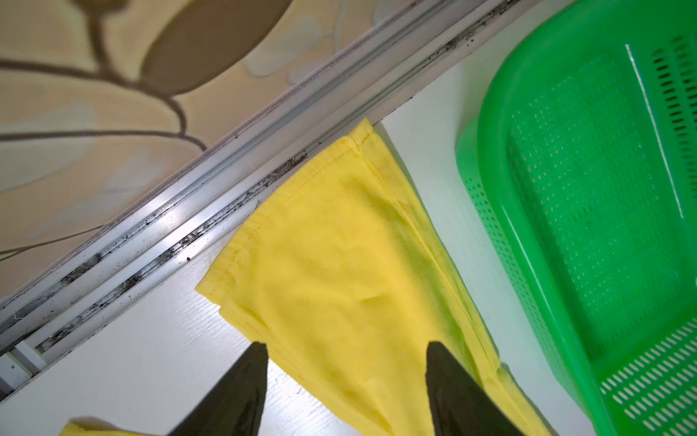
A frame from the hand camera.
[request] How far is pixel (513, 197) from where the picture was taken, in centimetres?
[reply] Around 14.5 centimetres
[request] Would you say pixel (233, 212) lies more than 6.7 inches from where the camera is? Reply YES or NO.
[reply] YES
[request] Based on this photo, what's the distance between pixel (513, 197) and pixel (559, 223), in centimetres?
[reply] Around 16.3 centimetres
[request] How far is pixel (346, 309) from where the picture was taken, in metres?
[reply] Around 0.242 metres
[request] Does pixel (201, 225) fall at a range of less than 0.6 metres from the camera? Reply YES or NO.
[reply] YES
